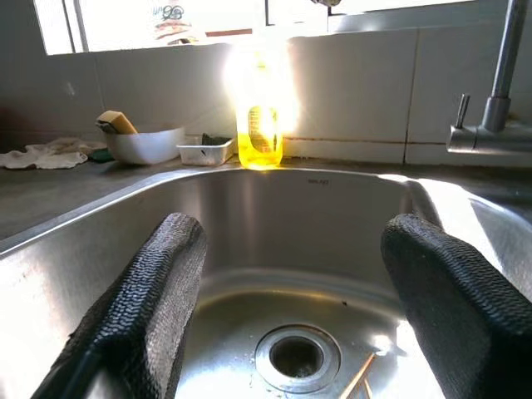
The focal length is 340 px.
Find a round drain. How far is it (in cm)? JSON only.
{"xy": [297, 356], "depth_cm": 42.9}
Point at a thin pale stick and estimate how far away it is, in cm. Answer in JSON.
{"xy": [360, 378], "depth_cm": 39.1}
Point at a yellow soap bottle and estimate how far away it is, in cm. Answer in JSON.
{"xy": [259, 125], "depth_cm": 48.3}
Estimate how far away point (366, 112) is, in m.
0.491
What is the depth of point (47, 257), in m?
0.312
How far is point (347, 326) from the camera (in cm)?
46.2
